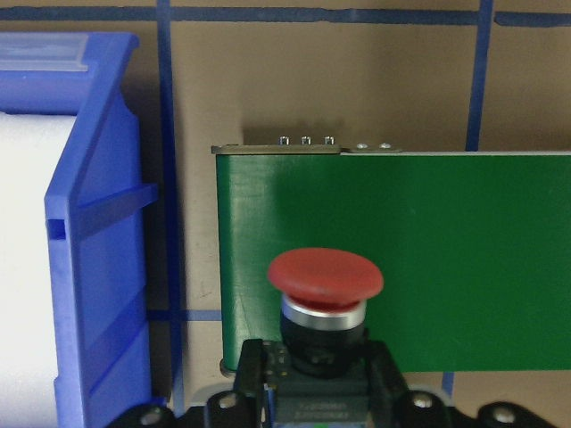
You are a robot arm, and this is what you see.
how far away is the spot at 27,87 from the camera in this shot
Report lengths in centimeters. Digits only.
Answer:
26.4
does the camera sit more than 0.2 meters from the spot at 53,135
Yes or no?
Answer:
yes
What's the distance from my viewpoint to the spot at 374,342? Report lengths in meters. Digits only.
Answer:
0.142
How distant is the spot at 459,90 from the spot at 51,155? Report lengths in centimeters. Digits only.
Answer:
30.8
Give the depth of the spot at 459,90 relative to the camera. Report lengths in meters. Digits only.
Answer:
0.318
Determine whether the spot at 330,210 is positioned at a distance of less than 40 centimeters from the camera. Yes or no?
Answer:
yes
